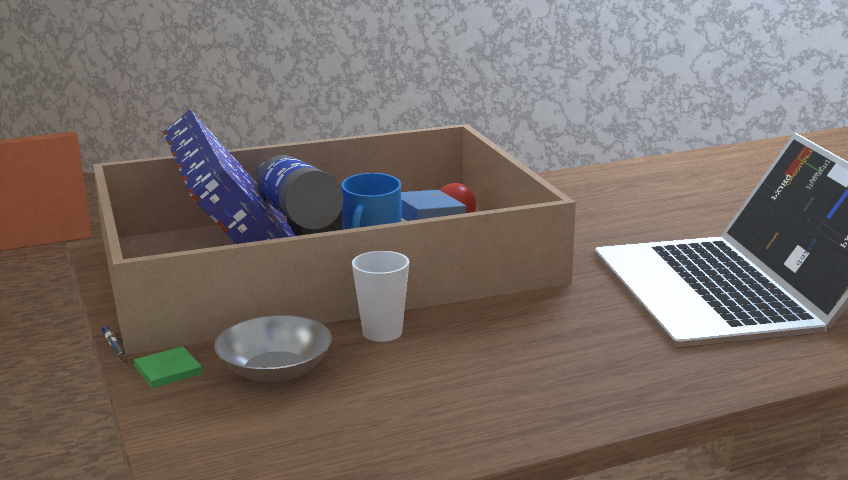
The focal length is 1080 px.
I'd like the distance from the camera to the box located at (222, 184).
approximately 135 cm
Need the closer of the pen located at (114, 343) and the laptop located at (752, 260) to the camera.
the pen
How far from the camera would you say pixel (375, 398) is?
approximately 121 cm
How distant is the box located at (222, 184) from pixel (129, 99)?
approximately 340 cm
